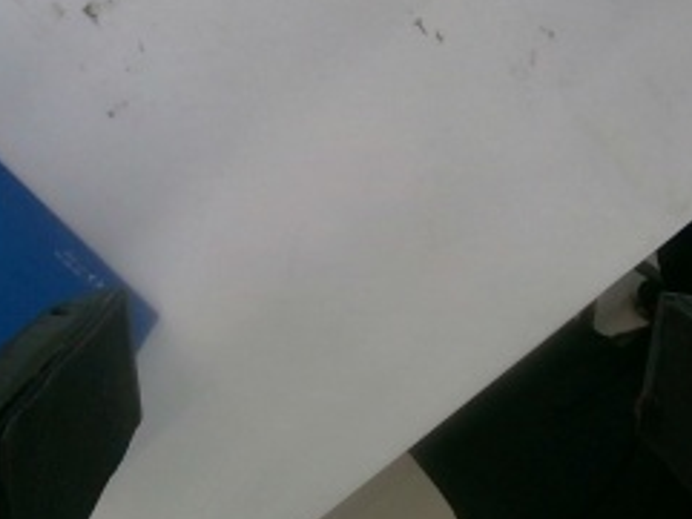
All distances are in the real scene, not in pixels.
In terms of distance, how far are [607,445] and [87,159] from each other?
1.279 ft

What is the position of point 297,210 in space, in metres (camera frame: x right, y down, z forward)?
(-0.023, -0.023, 0.297)

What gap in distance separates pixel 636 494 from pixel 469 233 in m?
0.26

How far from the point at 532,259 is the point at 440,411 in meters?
0.09

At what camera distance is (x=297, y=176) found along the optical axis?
0.29m

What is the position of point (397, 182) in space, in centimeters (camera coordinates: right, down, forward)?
(2.4, -3.7, 30.1)

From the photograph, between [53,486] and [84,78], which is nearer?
[53,486]

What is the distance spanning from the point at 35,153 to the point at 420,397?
221mm

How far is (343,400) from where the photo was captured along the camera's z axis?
1.054 ft

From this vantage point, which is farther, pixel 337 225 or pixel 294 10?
pixel 337 225

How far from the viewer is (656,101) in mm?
310

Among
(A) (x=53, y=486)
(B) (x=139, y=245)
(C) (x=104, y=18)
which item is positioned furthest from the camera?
(B) (x=139, y=245)

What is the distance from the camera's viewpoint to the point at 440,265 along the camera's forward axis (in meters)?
0.31

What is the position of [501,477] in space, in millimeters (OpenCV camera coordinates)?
(114, 161, 456)

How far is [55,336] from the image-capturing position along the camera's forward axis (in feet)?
0.26

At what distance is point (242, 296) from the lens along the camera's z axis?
0.30 metres

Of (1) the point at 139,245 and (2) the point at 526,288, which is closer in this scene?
(1) the point at 139,245

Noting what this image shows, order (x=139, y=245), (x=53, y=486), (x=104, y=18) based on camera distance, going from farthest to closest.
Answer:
(x=139, y=245), (x=104, y=18), (x=53, y=486)

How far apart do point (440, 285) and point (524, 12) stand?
5.24 inches

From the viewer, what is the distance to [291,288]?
0.30 meters

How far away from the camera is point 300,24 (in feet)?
0.92

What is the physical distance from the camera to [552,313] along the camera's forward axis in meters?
0.33

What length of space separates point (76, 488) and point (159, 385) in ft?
0.79
